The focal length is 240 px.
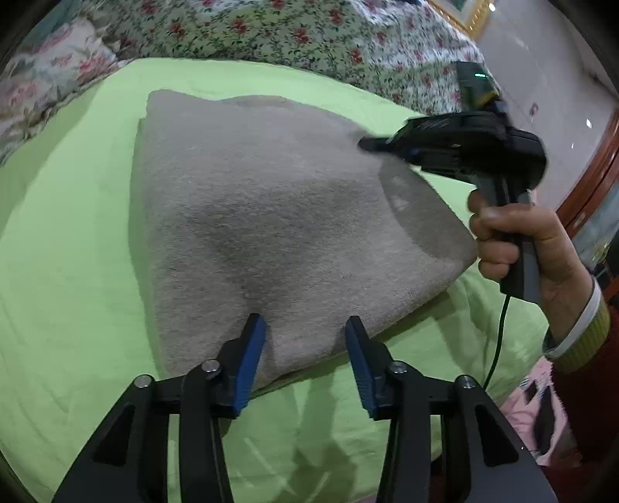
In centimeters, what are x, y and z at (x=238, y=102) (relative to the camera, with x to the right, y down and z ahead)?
(-7.7, -18.2, 22.4)

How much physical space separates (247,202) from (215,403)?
0.102 m

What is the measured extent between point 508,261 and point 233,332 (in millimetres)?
193

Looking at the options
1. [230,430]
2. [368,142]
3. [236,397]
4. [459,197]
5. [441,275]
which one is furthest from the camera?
[459,197]

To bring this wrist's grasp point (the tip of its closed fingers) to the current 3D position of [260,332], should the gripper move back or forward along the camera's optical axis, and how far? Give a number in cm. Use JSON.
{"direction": "back", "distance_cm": 2.5}

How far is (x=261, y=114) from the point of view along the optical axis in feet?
0.652

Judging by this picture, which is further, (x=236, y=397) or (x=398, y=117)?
(x=398, y=117)

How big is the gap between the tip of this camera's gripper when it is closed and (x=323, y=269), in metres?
0.032

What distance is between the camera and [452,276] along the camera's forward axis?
0.532 feet

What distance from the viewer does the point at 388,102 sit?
0.525 metres

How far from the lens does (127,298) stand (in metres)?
0.119

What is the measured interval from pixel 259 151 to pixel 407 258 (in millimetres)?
127

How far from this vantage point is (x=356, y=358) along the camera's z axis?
0.312ft

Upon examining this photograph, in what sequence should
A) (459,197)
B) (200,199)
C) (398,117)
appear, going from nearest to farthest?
1. (200,199)
2. (459,197)
3. (398,117)

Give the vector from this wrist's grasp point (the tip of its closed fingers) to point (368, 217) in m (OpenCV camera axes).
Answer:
(0.043, -0.065, 0.029)

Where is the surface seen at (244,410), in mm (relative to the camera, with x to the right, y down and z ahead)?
(-33, 80, 108)

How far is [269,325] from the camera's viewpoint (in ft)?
0.389

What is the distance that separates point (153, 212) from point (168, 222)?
0.017 meters

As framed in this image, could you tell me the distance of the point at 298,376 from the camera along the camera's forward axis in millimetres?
129

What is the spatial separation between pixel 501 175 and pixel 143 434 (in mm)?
236

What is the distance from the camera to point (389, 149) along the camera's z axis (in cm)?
20.2

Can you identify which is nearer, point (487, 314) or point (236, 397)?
point (236, 397)

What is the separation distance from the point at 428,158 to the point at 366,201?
10.2cm

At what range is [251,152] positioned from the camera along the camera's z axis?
15.2 centimetres

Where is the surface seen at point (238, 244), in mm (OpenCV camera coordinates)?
(-35, -9, 123)

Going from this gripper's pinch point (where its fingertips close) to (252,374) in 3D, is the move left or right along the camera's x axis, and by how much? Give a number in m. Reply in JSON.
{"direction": "left", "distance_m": 0.021}

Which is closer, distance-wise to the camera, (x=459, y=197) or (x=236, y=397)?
(x=236, y=397)
